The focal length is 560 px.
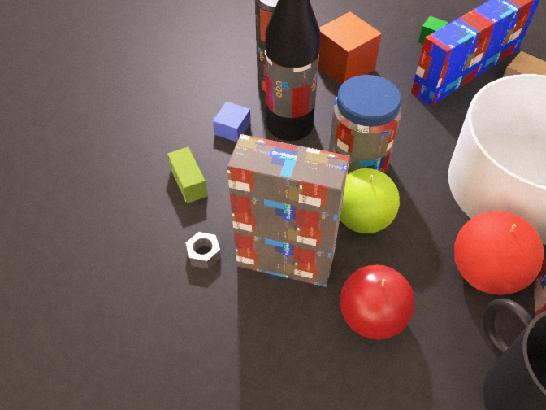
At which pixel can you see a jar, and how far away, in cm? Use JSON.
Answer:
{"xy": [366, 122], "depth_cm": 57.7}

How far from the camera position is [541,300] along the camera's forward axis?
1.794ft

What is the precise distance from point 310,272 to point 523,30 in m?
0.483

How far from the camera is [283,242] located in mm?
532

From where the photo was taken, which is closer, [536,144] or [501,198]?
[501,198]

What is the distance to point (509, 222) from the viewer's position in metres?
0.533

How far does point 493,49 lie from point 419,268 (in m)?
0.345

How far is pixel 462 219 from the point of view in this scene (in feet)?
2.061

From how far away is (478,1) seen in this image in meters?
0.875

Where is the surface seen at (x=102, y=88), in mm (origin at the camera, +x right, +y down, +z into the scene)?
(-228, -156, 756)

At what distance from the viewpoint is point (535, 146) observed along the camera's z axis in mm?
688

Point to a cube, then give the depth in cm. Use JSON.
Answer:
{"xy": [348, 48], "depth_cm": 71.2}

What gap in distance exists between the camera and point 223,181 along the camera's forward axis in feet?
2.170

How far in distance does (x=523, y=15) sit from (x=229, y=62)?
39.9 centimetres

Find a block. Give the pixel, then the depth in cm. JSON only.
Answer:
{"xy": [188, 175], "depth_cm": 62.9}

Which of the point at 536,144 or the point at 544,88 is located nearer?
the point at 544,88

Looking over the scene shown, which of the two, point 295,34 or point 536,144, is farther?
point 536,144

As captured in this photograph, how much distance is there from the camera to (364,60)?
74.6 centimetres

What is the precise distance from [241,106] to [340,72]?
0.454 ft

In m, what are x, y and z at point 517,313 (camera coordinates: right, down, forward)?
(0.204, 0.090, 0.464)
